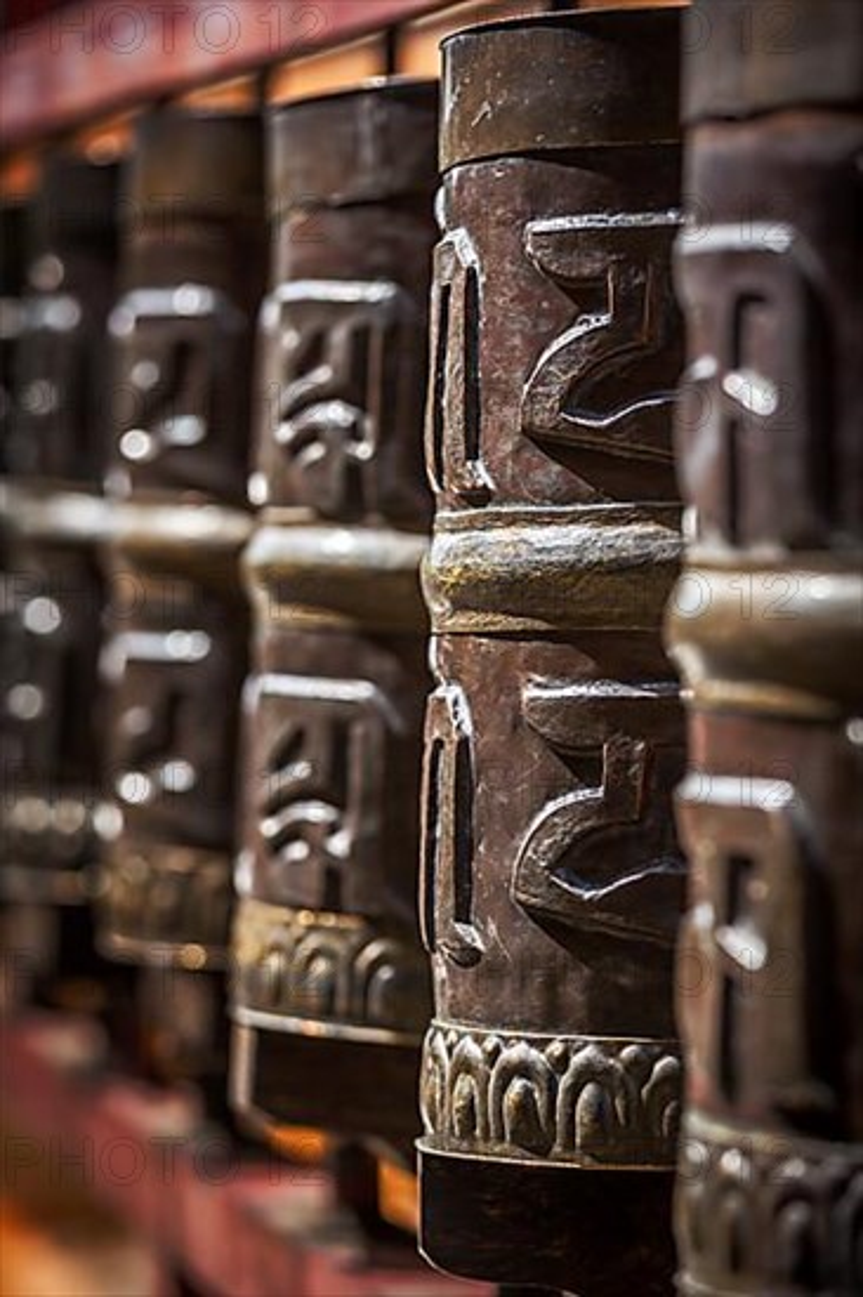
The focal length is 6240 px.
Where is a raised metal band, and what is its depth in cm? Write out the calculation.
Pixel: (552, 569)
Edges: (425, 578), (680, 557)
Size in pixels = √((680 - 425)² + (578 - 557)²) = 256 px
Actual size ≈ 8.1 cm
Distance = focal length · actual size / size in pixels = 6240 · 8.1 / 256 = 197.4 cm
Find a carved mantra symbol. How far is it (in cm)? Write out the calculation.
Pixel: (753, 942)
Edges: (736, 779), (769, 1107)
Size in pixels = √((769 - 736)² + (1107 - 779)²) = 330 px
Actual size ≈ 9.3 cm
Distance = focal length · actual size / size in pixels = 6240 · 9.3 / 330 = 175.9 cm
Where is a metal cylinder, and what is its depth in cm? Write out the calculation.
Pixel: (336, 628)
Edges: (326, 1118), (354, 90)
Size in pixels = √((354 - 326)² + (1118 - 90)²) = 1028 px
Actual size ≈ 37.3 cm
Distance = focal length · actual size / size in pixels = 6240 · 37.3 / 1028 = 226.4 cm
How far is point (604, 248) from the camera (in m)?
1.973
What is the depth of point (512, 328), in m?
1.993
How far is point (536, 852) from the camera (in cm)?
198.4
